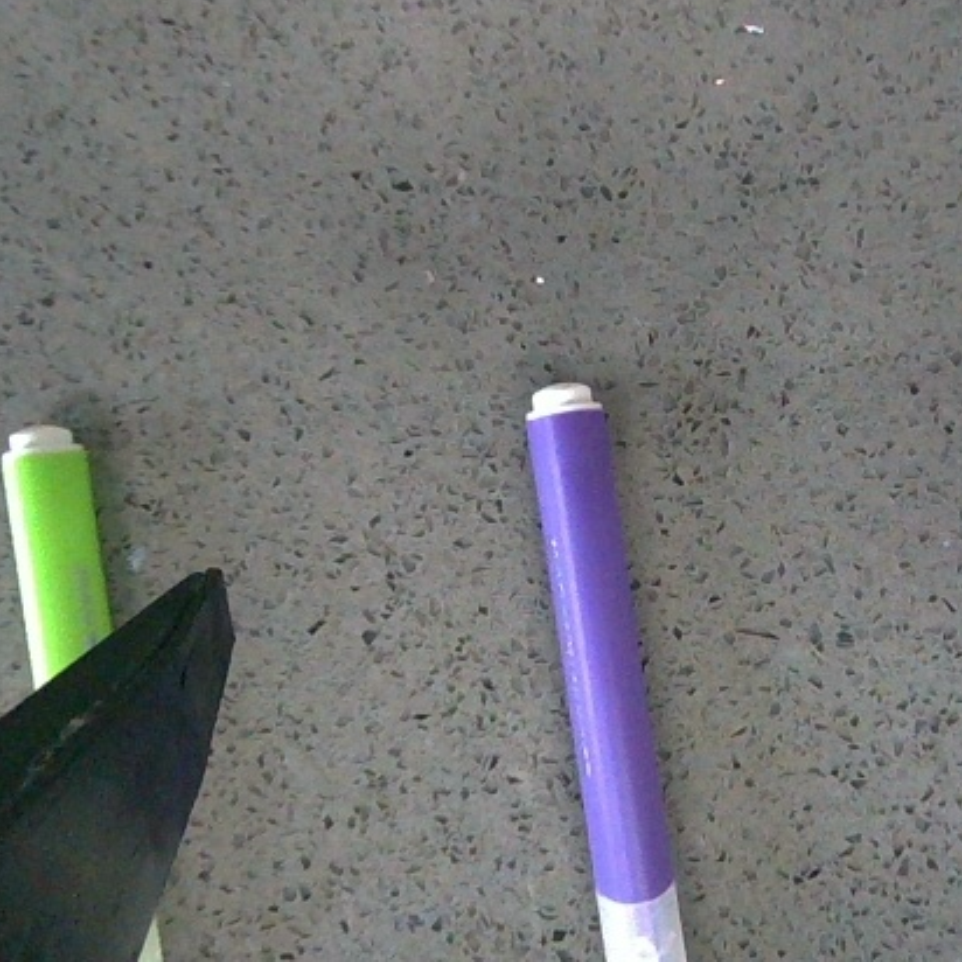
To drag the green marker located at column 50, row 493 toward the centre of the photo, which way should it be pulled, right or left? right
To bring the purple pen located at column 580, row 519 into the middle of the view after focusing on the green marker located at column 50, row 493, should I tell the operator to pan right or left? right
